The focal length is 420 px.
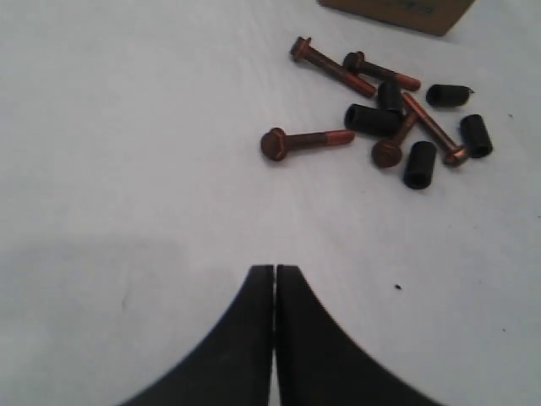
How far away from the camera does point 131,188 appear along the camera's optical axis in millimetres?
229

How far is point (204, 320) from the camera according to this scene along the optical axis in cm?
19.5

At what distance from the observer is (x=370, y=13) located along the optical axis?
39.9cm

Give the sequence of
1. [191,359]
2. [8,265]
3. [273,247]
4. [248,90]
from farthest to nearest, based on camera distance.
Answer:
[248,90] > [273,247] > [8,265] > [191,359]

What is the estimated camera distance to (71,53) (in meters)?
0.282

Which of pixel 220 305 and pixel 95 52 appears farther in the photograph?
pixel 95 52

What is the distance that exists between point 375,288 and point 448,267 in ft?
0.215

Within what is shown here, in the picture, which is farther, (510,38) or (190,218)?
(510,38)

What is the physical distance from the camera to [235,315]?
3.44 inches

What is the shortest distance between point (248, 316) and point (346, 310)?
0.154m

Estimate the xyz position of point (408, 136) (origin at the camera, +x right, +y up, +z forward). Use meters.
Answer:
(0.107, 0.038, 0.326)

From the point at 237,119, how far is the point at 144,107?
63 mm

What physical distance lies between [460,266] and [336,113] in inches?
5.55

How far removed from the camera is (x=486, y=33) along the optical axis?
478 millimetres

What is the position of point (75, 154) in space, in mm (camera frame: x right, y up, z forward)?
(-107, 17, 231)

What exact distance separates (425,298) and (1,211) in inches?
9.17

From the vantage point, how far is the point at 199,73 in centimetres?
31.0

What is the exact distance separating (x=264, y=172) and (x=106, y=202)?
0.100 m

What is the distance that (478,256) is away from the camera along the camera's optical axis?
29.5 centimetres

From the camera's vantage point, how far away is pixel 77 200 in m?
0.213

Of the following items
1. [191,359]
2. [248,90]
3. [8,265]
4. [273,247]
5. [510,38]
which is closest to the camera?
[191,359]

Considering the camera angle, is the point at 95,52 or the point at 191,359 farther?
the point at 95,52

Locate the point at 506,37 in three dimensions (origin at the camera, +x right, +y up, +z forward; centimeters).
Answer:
(27.4, 17.1, 49.0)
